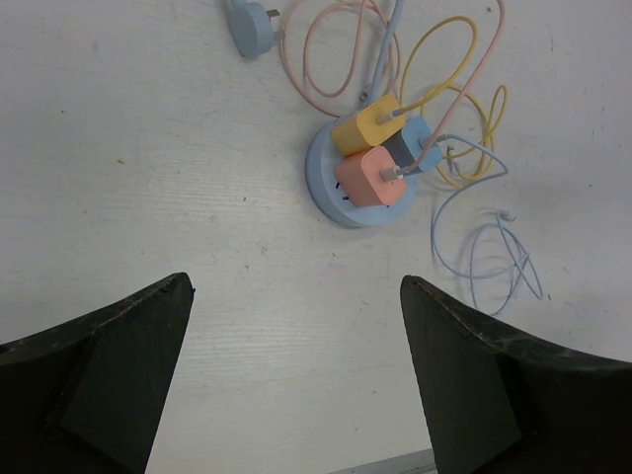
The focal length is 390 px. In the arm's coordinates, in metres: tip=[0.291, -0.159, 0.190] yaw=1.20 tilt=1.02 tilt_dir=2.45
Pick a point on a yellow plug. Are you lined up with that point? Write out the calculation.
Yellow plug: pixel (358, 133)
Where the gripper would land if lowered vertically: (202, 272)
Error right in the image: about 0.095 m
Error up in the image: about 0.101 m
Image right, in the arm's axes = (cos(yaw), sin(yaw)) = (cos(1.20), sin(1.20)) = (0.362, 0.932)
Image up, in the arm's axes = (-sin(yaw), cos(yaw)) = (-0.932, 0.362)
Move = error right * image right + error up * image up = 0.095 * (0.362, 0.932) + 0.101 * (-0.932, 0.362) = (-0.060, 0.125) m
New position = tip + move = (0.291, -0.159) + (-0.060, 0.125) = (0.231, -0.034) m
Distance to move = sqrt((-0.060)^2 + 0.125^2) = 0.139 m
Lined up (within 0.02 m)? 0.139 >= 0.02, so no
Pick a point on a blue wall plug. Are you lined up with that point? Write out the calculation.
Blue wall plug: pixel (253, 34)
Where the gripper would land if lowered vertically: (202, 272)
Error right in the image: about 0.026 m
Error up in the image: about 0.179 m
Image right, in the arm's axes = (cos(yaw), sin(yaw)) = (cos(1.20), sin(1.20)) = (0.362, 0.932)
Image up, in the arm's axes = (-sin(yaw), cos(yaw)) = (-0.932, 0.362)
Move = error right * image right + error up * image up = 0.026 * (0.362, 0.932) + 0.179 * (-0.932, 0.362) = (-0.157, 0.089) m
New position = tip + move = (0.291, -0.159) + (-0.157, 0.089) = (0.134, -0.070) m
Distance to move = sqrt((-0.157)^2 + 0.089^2) = 0.180 m
Lined up (within 0.02 m)? 0.180 >= 0.02, so no
